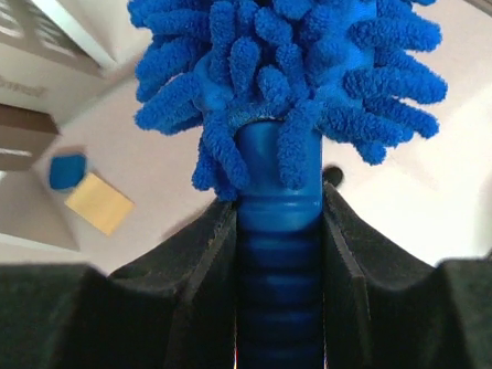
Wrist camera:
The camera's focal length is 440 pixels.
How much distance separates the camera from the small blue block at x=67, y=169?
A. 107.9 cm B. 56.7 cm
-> B
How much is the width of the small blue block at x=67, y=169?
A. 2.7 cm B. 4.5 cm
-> B
